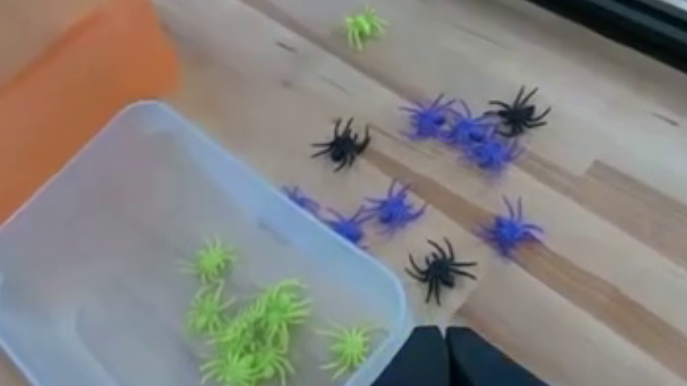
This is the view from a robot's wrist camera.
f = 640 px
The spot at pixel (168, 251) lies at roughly 14 inches from the camera.
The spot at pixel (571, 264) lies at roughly 12 inches from the camera.
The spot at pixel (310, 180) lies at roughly 14 inches from the camera.
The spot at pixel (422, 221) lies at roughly 13 inches from the camera.
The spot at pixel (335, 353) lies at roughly 12 inches from the camera.
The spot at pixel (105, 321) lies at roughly 14 inches from the camera.
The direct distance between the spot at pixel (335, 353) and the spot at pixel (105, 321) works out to 5 inches.
